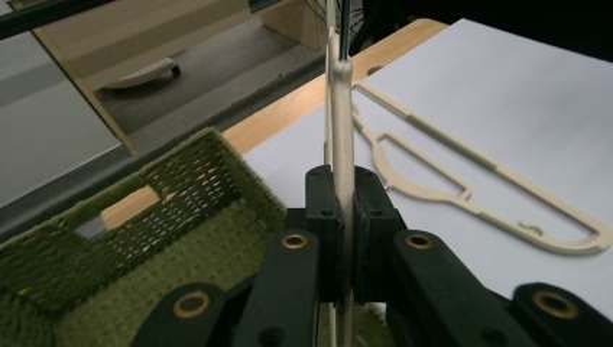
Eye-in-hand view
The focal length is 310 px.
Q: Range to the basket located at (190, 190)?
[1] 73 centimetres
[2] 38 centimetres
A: 2
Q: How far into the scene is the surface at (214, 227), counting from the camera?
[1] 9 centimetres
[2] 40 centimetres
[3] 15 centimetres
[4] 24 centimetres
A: 2
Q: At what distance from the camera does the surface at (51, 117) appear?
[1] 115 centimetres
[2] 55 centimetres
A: 1
